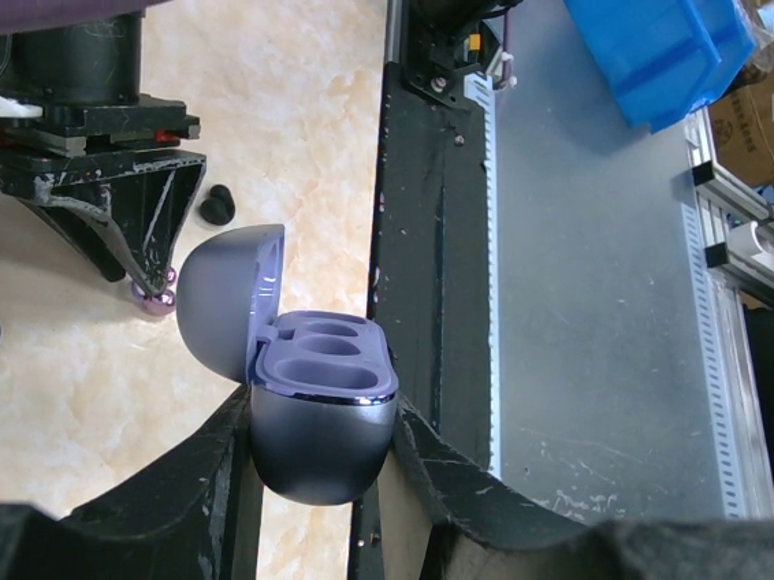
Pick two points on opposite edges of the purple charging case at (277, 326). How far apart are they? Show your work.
Physical size ≈ 5.5 cm
Endpoints: (224, 232), (368, 487)
Apparent size = sqrt((368 - 224)^2 + (487 - 232)^2) = 293 px
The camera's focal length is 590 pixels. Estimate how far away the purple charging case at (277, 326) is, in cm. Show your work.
Distance = focal length * physical size / apparent size = 590 * 5.5 / 293 = 11.1 cm
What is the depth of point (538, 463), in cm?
47.9
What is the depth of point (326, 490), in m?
0.105
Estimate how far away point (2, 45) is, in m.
0.221
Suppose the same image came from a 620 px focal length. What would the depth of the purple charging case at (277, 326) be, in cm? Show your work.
Distance = focal length * physical size / apparent size = 620 * 5.5 / 293 = 11.6 cm
